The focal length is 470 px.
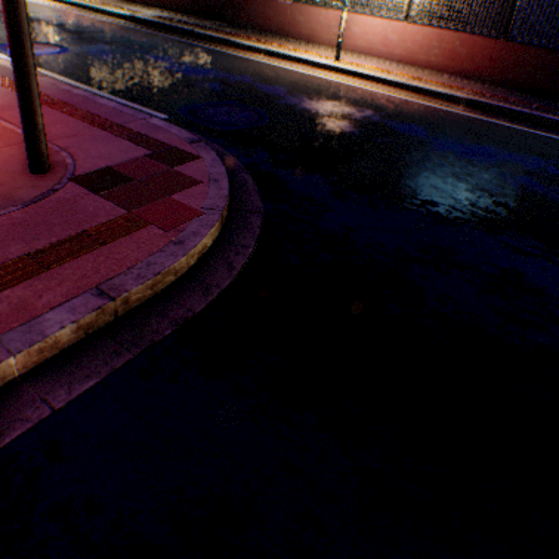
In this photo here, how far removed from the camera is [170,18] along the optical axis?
48.8ft

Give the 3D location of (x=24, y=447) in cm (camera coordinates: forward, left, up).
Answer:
(276, 141, -90)

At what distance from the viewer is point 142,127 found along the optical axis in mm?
6356

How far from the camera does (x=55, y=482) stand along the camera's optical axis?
8.61 feet

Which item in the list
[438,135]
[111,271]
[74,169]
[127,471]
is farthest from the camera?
[438,135]

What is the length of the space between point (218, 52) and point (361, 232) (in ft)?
30.8

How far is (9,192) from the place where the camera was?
456 cm

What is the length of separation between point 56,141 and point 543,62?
34.5 feet

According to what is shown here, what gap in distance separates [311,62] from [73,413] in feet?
35.8

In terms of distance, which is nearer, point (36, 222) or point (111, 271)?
point (111, 271)

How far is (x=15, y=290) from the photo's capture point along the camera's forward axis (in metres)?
3.45

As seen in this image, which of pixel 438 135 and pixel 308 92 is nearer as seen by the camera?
pixel 438 135

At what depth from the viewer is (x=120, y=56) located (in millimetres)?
10544

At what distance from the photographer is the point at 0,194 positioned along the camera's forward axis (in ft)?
14.8

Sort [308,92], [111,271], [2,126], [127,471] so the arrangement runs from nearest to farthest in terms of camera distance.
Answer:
1. [127,471]
2. [111,271]
3. [2,126]
4. [308,92]

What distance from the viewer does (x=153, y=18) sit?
47.5 feet

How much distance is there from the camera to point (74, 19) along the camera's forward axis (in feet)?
45.8

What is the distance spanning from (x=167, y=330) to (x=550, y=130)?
8.96 meters

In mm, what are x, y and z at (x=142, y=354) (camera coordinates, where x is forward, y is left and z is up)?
(3386, 955, -494)

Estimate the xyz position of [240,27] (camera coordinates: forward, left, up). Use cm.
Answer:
(1452, 130, 825)

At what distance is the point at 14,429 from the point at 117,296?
41.5 inches

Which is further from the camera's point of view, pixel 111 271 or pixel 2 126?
pixel 2 126

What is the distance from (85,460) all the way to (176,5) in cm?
1687
